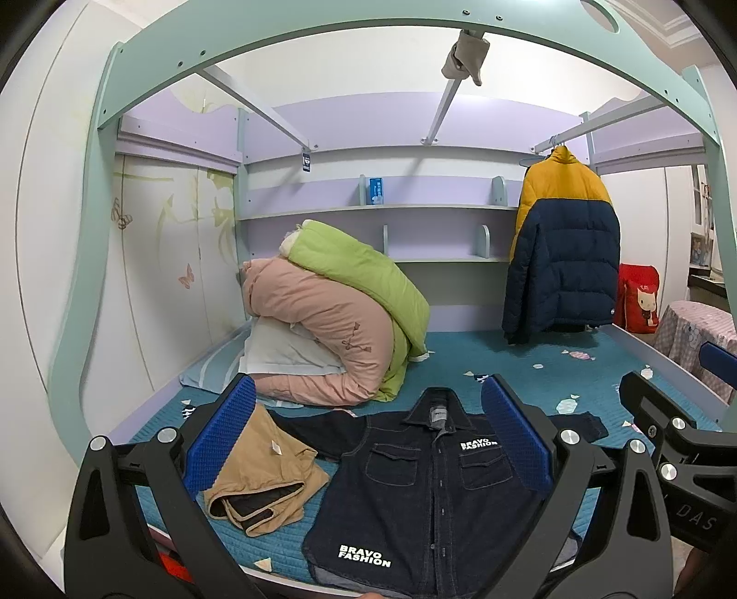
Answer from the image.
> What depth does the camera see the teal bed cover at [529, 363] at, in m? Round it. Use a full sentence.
In camera coordinates, the teal bed cover at [529, 363] has a depth of 0.96 m.
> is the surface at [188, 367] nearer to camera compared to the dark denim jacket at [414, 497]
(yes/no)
No
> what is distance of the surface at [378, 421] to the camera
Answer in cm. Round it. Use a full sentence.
Seen from the camera, the surface at [378, 421] lies at a depth of 72 cm.
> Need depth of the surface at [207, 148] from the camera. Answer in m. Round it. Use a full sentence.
In this image, the depth of the surface at [207, 148] is roughly 0.88 m.
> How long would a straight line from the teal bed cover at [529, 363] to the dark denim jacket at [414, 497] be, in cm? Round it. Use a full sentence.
Measured in 3D, the distance from the teal bed cover at [529, 363] to the dark denim jacket at [414, 497] is 75 cm.
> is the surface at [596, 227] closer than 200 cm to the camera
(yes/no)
Yes
